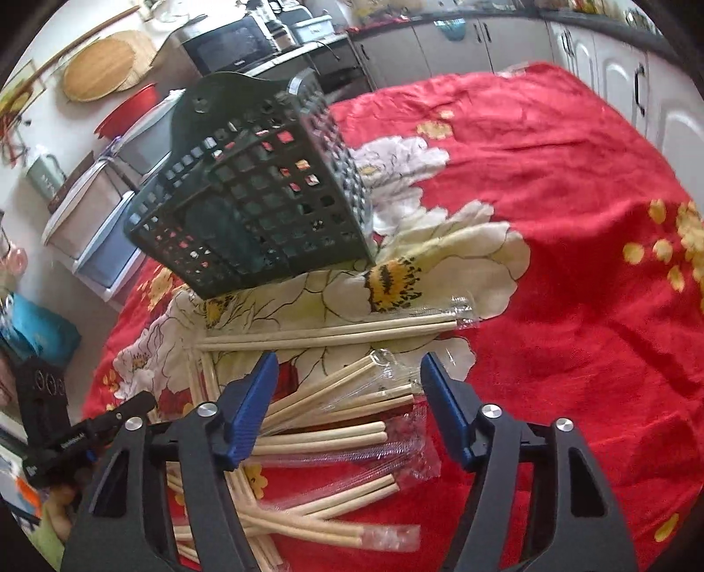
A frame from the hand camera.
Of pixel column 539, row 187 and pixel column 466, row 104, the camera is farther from pixel column 466, row 104.
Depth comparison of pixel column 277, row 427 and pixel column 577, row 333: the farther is pixel column 277, row 427.
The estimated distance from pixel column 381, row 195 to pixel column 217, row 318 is 16.7cm.
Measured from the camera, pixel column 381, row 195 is 21.1cm away.
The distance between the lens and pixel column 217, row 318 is 20.0cm.
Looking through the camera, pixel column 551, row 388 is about 8.9cm away.
